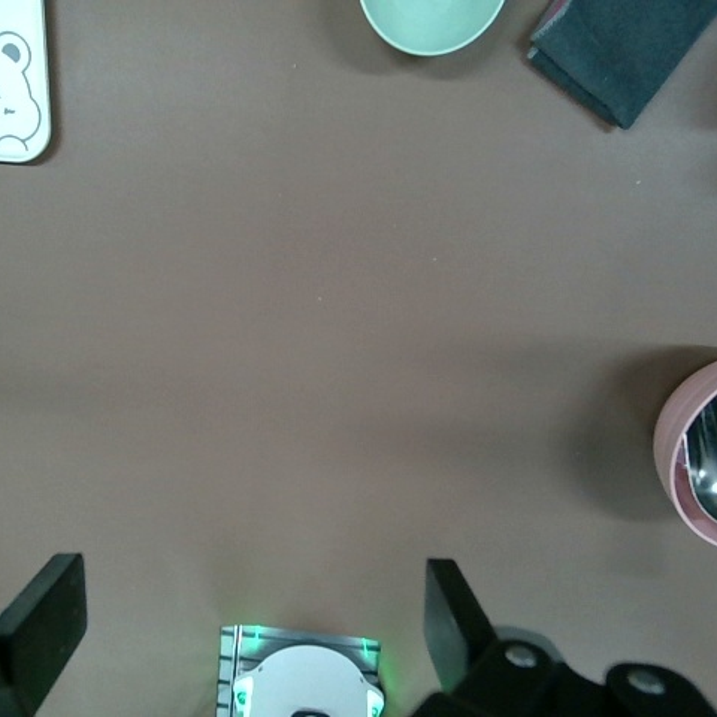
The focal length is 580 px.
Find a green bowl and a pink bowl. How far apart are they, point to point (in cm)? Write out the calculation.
Green bowl: pixel (424, 29), depth ≈ 48.7 cm
Pink bowl: pixel (710, 380), depth ≈ 50.6 cm
Offset across the image ≈ 39.4 cm
Depth offset = 50.6 - 48.7 = 1.9 cm
Straight-line distance = √(offset across the image² + depth offset²) = √(39.4² + 1.9²) = 39.4 cm
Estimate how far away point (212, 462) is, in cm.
63.0
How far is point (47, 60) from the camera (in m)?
0.521
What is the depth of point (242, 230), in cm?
55.8
